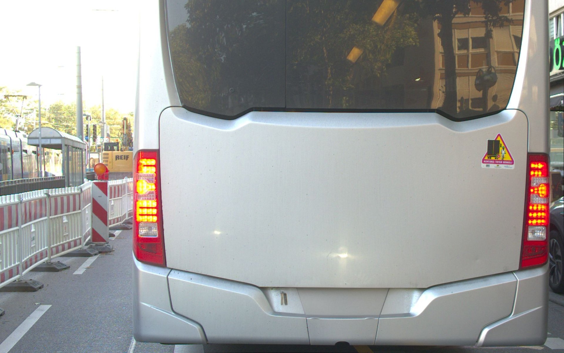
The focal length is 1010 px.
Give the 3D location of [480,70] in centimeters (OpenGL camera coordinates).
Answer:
(117, 59, -589)

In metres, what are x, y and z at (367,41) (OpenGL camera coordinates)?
(0.51, 0.76, -5.89)

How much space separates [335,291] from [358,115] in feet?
3.35

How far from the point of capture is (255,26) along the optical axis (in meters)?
5.80

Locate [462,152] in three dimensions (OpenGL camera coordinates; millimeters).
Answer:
(1059, 116, -5830)

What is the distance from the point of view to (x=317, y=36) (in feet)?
19.2

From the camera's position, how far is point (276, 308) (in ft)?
19.2

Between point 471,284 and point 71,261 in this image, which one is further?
point 71,261

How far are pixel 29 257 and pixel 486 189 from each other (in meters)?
7.42

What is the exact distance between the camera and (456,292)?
5870 mm

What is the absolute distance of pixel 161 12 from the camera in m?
5.88

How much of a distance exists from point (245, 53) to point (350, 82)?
2.08ft

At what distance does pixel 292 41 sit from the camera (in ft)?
19.2

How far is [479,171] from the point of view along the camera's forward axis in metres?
5.85

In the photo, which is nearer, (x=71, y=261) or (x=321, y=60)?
(x=321, y=60)

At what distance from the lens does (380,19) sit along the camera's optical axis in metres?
5.83

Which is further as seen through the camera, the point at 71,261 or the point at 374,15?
the point at 71,261

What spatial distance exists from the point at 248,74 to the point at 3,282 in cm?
568

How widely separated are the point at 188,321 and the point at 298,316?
0.64m

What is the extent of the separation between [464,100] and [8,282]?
6.56 m

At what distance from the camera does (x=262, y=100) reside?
5.84 m
